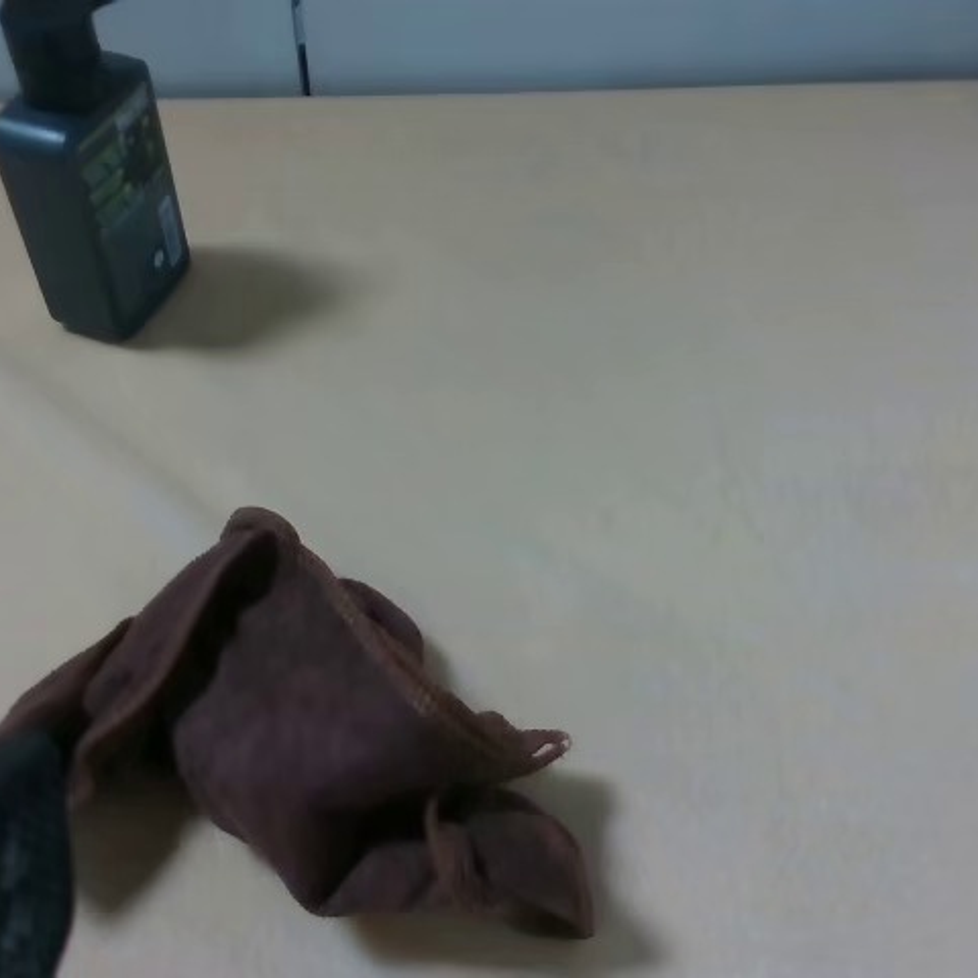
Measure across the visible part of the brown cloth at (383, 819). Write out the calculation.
Real size ≈ 15.9 cm
Edge pixels: (124, 622), (531, 932)
Size in the image = sqrt((531 - 124)^2 + (932 - 622)^2) = 512 px
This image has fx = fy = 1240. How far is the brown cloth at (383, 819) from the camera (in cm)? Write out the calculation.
Distance = focal length * real size / size in the image = 1240 * 15.9 / 512 = 38.5 cm
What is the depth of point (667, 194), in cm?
61.6
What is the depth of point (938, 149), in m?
0.649
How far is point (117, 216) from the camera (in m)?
0.499
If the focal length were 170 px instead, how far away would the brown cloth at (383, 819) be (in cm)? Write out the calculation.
Distance = focal length * real size / size in the image = 170 * 15.9 / 512 = 5.3 cm
